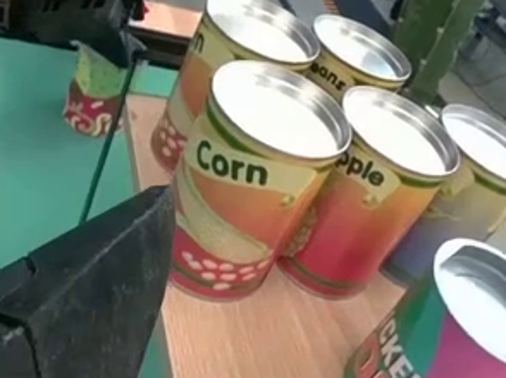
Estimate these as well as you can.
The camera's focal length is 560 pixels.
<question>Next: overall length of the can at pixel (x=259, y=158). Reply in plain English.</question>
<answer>I'd put the can at pixel (x=259, y=158) at 11.8 cm.</answer>
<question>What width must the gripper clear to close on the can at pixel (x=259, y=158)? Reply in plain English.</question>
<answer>Probably around 6.3 cm.</answer>
